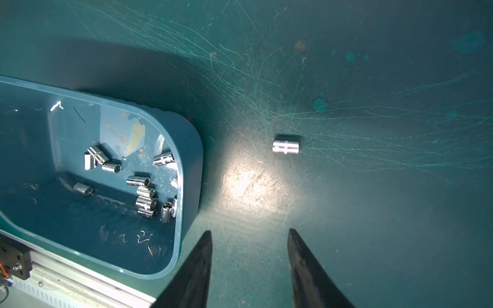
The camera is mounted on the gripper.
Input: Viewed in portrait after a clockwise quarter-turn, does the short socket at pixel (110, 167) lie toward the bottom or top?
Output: top
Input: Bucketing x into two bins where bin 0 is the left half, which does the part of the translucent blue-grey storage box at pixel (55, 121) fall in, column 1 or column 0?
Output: column 0
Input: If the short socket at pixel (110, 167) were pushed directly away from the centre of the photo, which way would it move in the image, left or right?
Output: left
